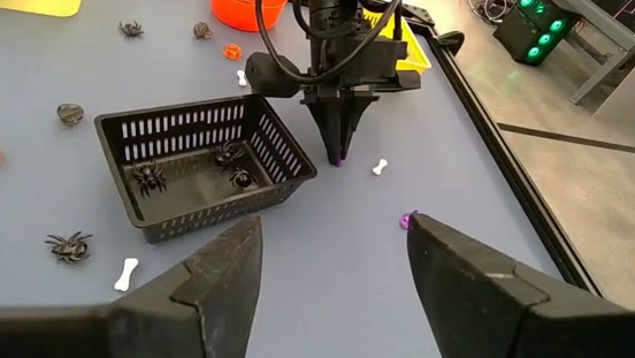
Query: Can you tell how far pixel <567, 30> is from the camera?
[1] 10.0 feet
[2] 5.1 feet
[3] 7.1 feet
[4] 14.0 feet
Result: [1]
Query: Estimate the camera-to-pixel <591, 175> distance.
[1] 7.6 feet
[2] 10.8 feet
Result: [1]
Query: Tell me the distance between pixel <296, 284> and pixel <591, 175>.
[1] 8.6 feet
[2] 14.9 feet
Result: [1]
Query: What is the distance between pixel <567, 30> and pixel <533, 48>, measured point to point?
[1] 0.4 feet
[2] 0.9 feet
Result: [2]
